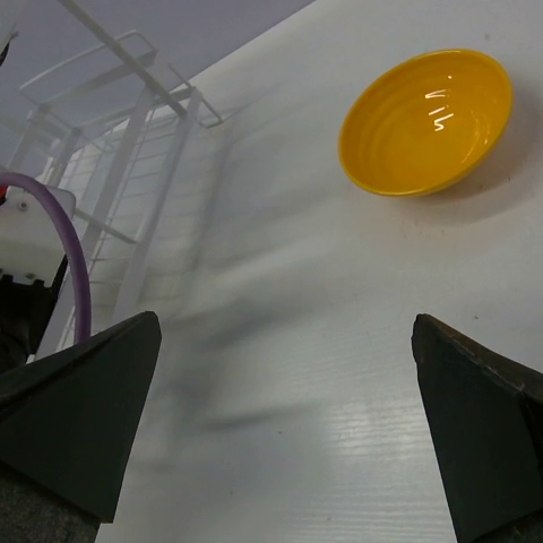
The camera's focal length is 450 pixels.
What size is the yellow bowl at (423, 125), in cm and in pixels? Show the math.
Actual span ≈ 12.6 cm
Edge pixels: (361, 187), (490, 58)
Span in the image = √((490 − 361)² + (187 − 58)²) = 182 px
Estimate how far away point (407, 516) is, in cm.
26.8
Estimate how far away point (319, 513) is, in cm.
29.7
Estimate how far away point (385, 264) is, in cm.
34.8
